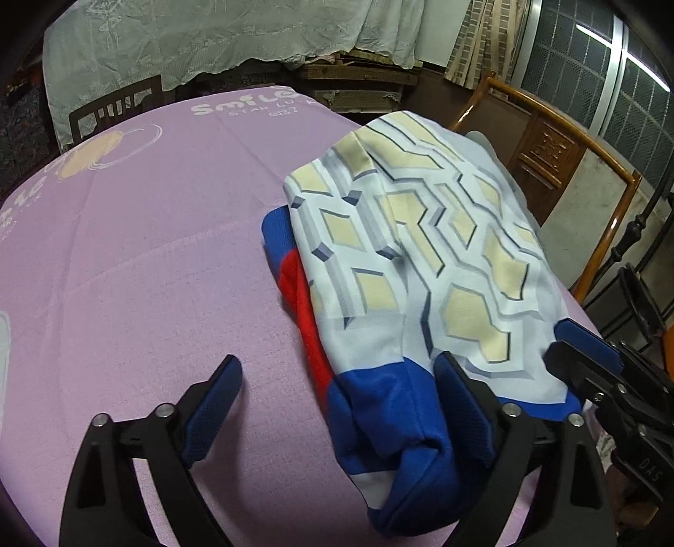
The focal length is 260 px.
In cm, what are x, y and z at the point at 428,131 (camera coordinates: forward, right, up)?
(15.0, 6.2, 10.9)

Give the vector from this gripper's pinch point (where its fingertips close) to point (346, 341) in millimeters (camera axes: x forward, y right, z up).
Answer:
(-37, 3, 15)

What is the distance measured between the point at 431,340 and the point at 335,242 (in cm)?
6.2

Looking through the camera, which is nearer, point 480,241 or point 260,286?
point 480,241

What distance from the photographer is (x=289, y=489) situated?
0.094m

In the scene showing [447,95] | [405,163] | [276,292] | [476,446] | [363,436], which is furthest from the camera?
[447,95]

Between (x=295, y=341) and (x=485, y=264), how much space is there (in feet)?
0.373

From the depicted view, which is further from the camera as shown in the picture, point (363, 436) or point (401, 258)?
point (401, 258)

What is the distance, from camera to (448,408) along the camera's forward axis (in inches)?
3.37

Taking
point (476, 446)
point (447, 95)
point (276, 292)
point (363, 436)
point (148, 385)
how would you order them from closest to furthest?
point (476, 446) < point (363, 436) < point (148, 385) < point (276, 292) < point (447, 95)

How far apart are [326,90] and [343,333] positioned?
136.0cm

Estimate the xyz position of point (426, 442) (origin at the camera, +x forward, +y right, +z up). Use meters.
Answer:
(0.067, 0.027, -0.048)

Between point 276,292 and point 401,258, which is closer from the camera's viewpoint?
point 401,258

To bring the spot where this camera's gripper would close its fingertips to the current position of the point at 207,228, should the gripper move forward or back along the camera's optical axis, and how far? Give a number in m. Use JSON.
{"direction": "forward", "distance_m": 0.055}

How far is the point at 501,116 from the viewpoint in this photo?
2.965 ft

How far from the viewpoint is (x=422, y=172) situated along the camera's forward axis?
0.137 meters

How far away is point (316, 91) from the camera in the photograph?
3.279 feet

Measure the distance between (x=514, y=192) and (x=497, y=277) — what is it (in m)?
0.517

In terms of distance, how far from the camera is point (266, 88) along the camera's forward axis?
0.489m

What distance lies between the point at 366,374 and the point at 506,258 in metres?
0.112

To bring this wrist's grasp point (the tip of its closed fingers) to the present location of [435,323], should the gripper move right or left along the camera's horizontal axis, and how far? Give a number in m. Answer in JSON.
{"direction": "right", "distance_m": 0.043}

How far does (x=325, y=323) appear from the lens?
0.099 m

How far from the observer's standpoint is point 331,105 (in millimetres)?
1084

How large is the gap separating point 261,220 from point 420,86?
1.607m

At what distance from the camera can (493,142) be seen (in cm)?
100.9

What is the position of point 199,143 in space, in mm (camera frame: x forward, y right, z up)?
(284, -195, 203)

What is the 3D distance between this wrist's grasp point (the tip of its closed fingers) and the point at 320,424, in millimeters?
37
